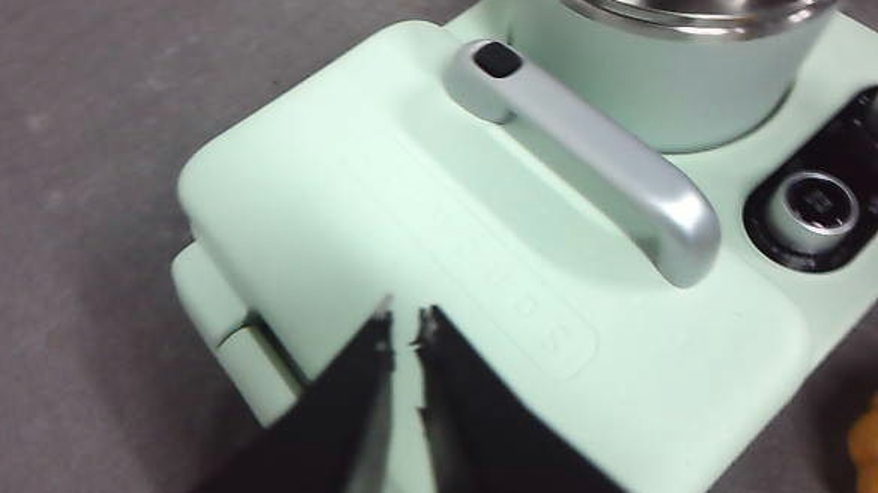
### To push the knob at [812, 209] off the farther of the photo's left and right edges, which side of it do I poke, left or right?
right

### In the camera's view, which direction should the gripper travel to get farther from the knob, left or right?
left

